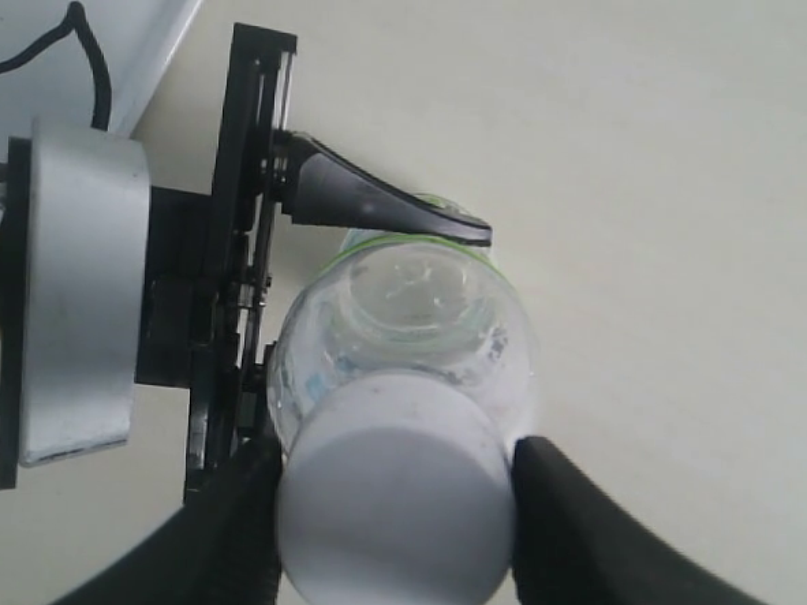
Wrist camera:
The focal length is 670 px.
Q: How far should the end effector advance along its axis to be level with the tray near 12,34?
(a) 19.7 centimetres
(b) 27.7 centimetres
A: b
Q: How far would my fingertips travel in a straight line to get to the round white cap near 398,514?
A: 1.7 centimetres.
Q: State whether the tray near 12,34 appears left or right of the gripper.
(a) left
(b) right
A: a
